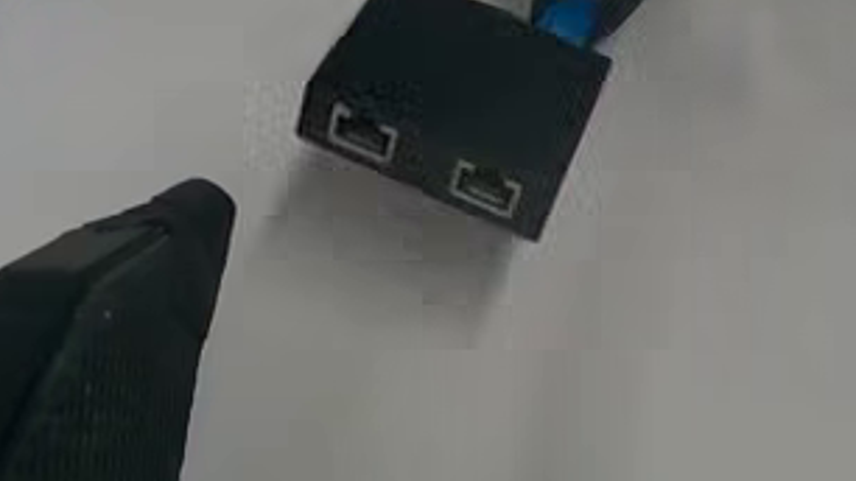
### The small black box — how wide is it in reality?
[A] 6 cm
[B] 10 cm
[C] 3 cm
[A] 6 cm

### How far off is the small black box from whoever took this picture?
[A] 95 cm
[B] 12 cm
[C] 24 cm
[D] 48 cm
[C] 24 cm

